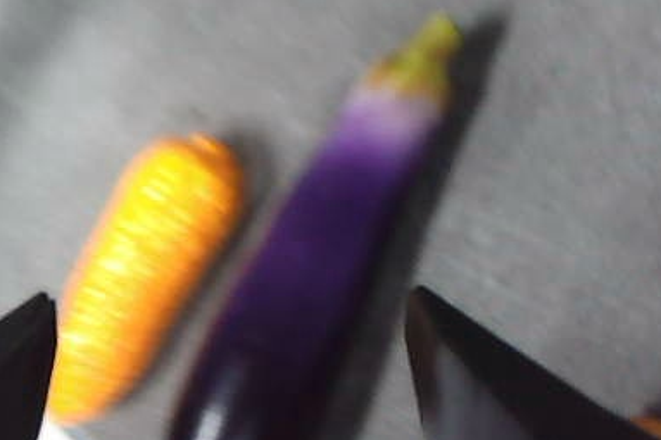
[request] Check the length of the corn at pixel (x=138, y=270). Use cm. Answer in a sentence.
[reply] Measured along its longest side, the corn at pixel (x=138, y=270) is about 13.7 centimetres.
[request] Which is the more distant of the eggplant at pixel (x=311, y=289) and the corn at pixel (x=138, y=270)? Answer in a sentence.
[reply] Of the pair the eggplant at pixel (x=311, y=289) and the corn at pixel (x=138, y=270), the one farther out is the corn.
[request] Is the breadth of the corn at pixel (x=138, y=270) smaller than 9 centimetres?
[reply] Yep
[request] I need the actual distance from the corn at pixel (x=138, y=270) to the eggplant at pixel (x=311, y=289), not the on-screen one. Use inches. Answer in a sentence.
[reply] The corn at pixel (x=138, y=270) and the eggplant at pixel (x=311, y=289) are 3.5 inches apart.
